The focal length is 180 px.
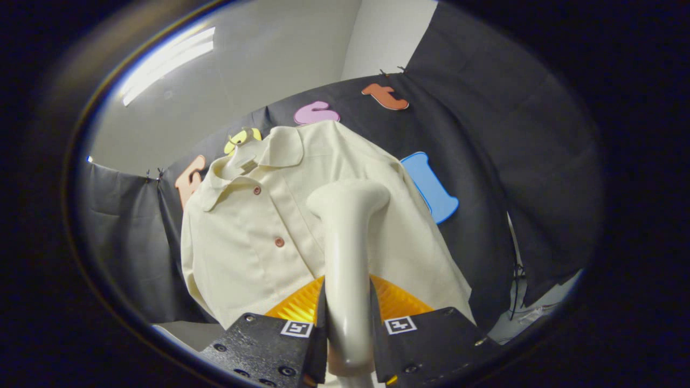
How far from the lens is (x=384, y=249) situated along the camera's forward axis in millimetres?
211

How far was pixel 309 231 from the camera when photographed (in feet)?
0.730

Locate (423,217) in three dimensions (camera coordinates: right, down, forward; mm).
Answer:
(98, 25, 218)

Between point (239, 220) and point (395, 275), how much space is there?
0.236 meters

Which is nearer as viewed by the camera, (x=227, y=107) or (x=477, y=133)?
(x=477, y=133)

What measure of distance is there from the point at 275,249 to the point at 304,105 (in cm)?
82.0

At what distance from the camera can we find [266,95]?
1644 mm

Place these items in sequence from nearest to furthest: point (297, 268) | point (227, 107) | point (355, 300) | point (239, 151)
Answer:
point (355, 300) → point (297, 268) → point (239, 151) → point (227, 107)

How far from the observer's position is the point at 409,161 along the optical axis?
600 mm

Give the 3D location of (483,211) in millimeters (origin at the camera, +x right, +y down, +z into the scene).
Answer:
(493, 44, 513)

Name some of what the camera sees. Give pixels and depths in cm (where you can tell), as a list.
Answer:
- garment steamer (347, 258)
- shirt (258, 237): 21.8 cm

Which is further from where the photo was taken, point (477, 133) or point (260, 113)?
point (260, 113)

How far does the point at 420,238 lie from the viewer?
0.208m

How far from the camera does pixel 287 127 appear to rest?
311 mm

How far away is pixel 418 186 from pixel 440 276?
1.448 ft

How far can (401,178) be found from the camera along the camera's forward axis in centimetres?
24.7

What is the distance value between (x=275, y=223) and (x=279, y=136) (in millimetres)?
182

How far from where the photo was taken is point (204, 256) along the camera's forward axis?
20.5 cm
